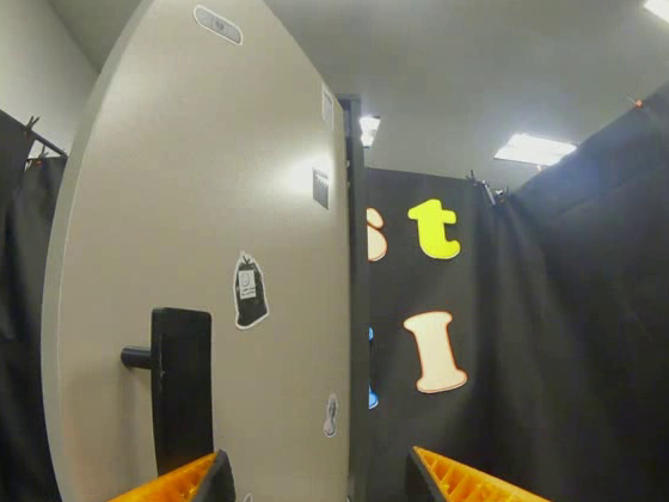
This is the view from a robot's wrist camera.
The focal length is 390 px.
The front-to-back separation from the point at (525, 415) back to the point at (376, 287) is 29.9cm.
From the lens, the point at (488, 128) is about 282.7cm away.
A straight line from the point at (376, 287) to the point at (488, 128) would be 236.9cm long.
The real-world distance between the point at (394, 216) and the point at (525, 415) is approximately 84.7cm.
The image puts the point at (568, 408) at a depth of 79.2cm.
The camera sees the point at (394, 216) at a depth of 133.5cm.
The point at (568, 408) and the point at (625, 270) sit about 42.4cm from each other.
